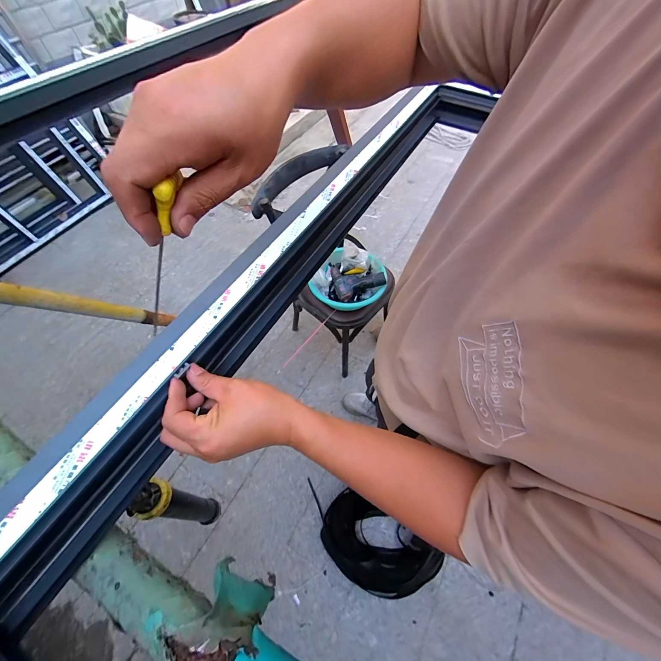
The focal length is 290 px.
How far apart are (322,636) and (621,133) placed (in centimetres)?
145.1

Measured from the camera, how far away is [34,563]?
10.45 inches

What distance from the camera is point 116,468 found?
0.989 feet

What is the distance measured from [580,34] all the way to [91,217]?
8.843 feet

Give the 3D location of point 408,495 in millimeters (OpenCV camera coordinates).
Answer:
(77, 162, 286)

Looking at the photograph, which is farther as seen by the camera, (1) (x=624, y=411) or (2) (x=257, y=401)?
(2) (x=257, y=401)

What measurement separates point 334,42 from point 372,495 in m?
0.419

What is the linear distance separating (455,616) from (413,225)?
2.061 metres

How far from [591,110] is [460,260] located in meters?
0.123

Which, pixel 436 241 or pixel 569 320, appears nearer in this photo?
pixel 569 320

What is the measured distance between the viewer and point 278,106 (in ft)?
0.702

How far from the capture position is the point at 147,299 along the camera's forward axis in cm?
174.8

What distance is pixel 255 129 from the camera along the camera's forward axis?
204 millimetres

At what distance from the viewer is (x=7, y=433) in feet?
1.219

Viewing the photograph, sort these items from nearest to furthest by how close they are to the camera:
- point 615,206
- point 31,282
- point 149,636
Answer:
point 615,206
point 149,636
point 31,282

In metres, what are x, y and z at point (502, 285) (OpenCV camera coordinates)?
(0.132, -0.035, 0.224)

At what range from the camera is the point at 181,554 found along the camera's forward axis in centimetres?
114.2

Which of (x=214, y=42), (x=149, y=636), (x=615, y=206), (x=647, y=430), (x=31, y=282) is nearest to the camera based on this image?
(x=647, y=430)

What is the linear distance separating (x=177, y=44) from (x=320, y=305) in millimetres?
903

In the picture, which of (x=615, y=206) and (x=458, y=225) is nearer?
(x=615, y=206)

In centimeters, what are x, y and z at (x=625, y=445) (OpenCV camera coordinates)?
(14.6, 5.7, 14.4)

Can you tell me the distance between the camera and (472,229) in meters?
0.266

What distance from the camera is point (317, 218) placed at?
0.456 meters
